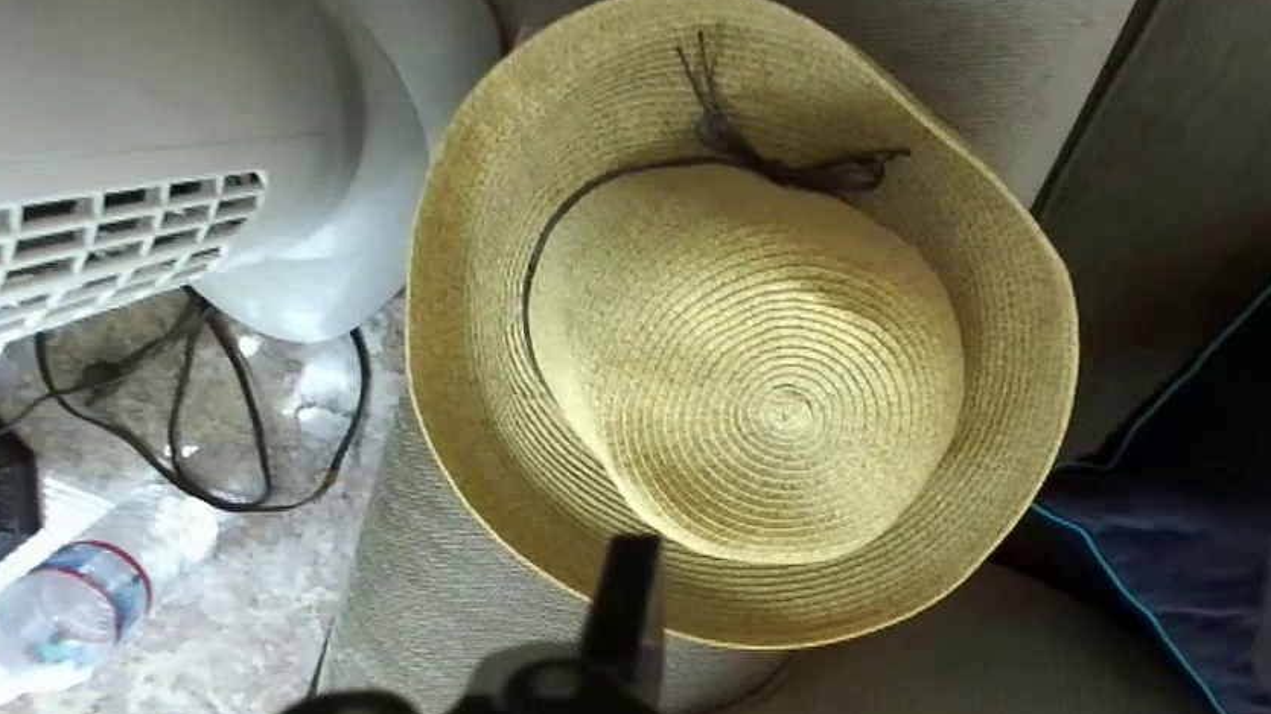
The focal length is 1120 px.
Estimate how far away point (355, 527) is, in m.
0.750
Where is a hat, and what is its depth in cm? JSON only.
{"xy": [743, 312], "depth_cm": 43.7}
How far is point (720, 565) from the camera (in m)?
0.551
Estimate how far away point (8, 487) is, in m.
0.718
